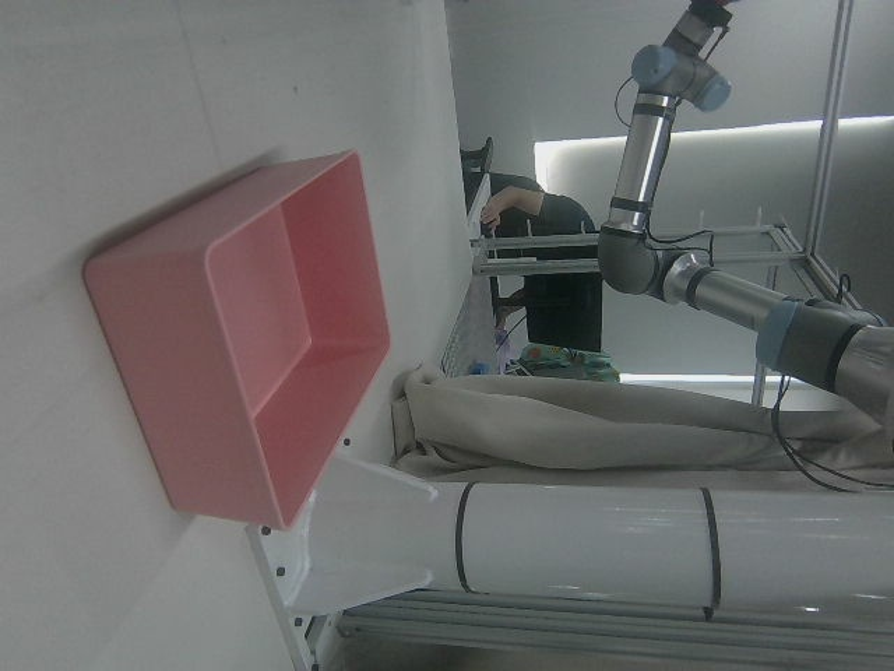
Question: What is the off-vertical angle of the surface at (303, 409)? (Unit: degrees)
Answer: 1

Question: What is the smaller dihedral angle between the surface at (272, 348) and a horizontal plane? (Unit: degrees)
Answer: 1

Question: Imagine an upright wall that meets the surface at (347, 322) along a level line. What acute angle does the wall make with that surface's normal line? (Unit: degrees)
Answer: 90

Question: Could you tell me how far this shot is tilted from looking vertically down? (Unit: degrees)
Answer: 78

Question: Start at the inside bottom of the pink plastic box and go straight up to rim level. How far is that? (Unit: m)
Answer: 0.098

